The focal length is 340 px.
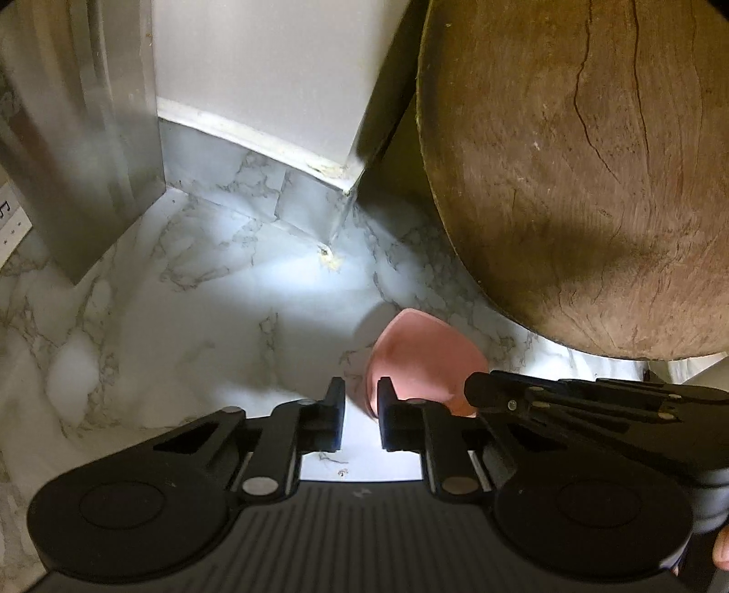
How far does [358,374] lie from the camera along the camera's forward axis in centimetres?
18.4

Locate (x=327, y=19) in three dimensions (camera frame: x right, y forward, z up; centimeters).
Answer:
(-1.4, 10.5, 11.7)

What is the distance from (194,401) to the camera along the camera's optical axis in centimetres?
15.0

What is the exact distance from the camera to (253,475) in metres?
0.06

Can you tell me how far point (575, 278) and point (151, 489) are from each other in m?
0.21

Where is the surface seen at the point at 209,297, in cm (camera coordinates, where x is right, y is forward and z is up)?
(-8.4, 17.6, 0.3)

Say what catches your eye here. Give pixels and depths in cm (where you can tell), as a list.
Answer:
- small pink bowl (424, 361): 17.6 cm
- steel panel (82, 137)
- large round wooden board (592, 174): 11.4 cm
- marble counter (182, 329): 16.4 cm

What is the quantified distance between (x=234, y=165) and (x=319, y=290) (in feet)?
0.29

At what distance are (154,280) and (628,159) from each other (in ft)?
0.80

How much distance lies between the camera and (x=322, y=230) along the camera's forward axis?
0.654ft

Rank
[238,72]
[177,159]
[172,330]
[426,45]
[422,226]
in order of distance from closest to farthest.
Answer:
[426,45] < [238,72] < [172,330] < [177,159] < [422,226]

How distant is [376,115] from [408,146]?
0.08 m

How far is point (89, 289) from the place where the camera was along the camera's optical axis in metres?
0.15

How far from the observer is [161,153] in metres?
0.17

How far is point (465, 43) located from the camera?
0.284ft

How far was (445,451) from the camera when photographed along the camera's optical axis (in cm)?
7.3

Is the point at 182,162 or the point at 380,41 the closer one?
the point at 380,41
